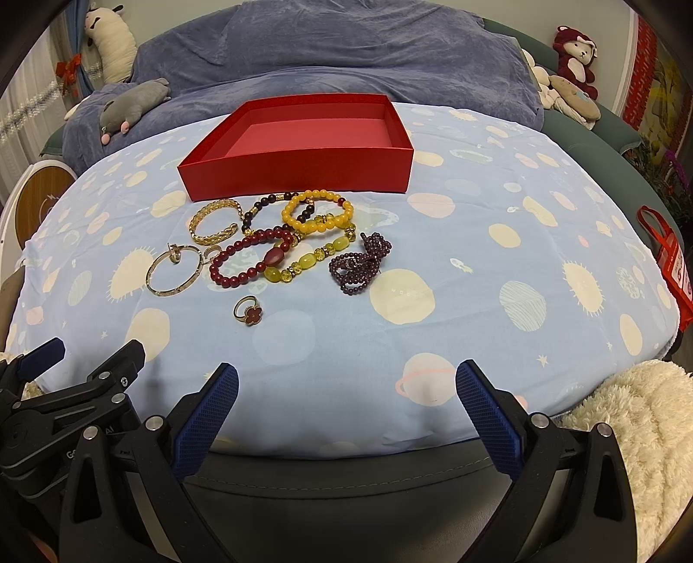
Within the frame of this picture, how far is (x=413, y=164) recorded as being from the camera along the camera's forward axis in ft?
0.974

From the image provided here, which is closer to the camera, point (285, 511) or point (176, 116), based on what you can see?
point (285, 511)

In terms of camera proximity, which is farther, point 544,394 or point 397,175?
point 397,175

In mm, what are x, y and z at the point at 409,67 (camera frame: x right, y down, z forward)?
(291, -1057, 909)

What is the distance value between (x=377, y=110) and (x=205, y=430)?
18.79 inches

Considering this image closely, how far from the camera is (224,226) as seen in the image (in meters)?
0.233

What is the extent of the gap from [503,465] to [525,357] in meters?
0.126

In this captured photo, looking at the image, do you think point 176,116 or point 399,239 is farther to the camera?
point 176,116

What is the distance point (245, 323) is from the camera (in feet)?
0.576

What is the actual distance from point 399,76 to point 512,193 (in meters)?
0.946

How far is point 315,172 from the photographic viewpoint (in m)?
0.239

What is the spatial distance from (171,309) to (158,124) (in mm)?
1072

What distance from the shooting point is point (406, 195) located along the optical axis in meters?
0.258

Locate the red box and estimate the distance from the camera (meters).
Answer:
(299, 170), 0.237 meters

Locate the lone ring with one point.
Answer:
[248, 312]

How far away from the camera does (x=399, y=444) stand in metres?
0.134

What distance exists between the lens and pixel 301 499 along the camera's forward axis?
11.4 cm

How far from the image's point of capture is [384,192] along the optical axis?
260 millimetres

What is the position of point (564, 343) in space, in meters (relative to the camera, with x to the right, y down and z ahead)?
(0.175, 0.041, 0.162)
